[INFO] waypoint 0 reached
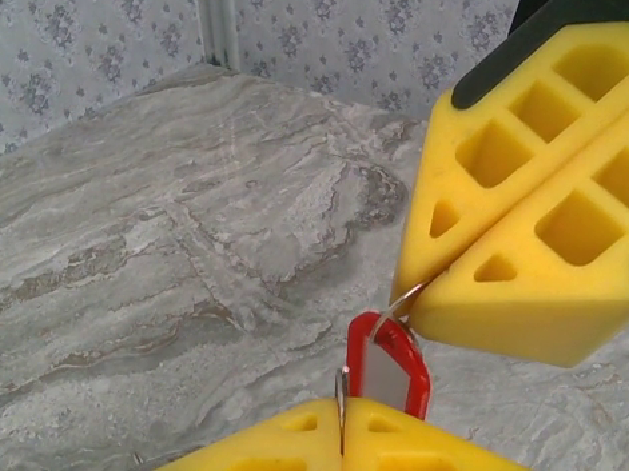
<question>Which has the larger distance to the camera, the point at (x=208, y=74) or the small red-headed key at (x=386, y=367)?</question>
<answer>The point at (x=208, y=74).</answer>
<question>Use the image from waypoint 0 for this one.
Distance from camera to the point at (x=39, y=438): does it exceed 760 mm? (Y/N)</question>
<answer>N.</answer>
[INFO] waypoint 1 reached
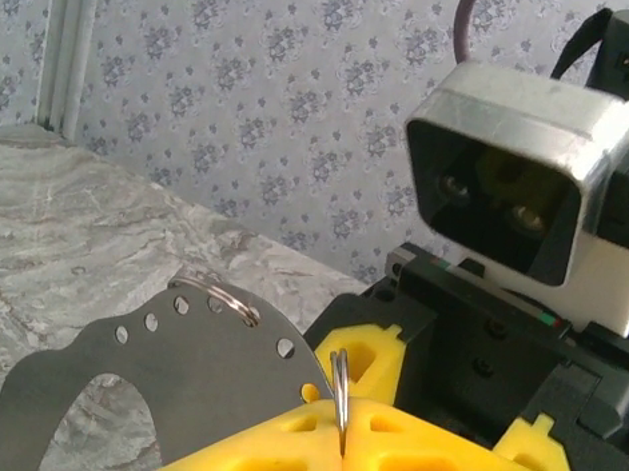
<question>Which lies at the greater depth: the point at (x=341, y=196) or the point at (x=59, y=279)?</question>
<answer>The point at (x=341, y=196).</answer>
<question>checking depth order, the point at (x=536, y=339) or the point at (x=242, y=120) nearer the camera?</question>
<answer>The point at (x=536, y=339).</answer>
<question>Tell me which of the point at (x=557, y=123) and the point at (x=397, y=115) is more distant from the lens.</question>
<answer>The point at (x=397, y=115).</answer>
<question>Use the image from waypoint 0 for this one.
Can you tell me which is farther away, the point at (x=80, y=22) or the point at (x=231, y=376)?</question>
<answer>The point at (x=80, y=22).</answer>
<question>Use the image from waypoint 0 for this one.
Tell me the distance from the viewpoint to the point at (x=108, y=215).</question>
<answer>502 mm.</answer>
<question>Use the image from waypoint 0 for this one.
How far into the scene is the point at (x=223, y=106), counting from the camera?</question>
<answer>691 mm.</answer>
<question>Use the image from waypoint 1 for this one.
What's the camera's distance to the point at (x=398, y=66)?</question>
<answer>665 mm.</answer>
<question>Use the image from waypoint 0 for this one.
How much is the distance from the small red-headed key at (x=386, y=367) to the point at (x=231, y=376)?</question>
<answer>280 mm.</answer>
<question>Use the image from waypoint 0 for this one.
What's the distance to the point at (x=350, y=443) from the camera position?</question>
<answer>73 mm.</answer>
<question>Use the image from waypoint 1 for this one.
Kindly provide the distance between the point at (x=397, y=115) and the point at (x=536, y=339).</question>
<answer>584 mm.</answer>
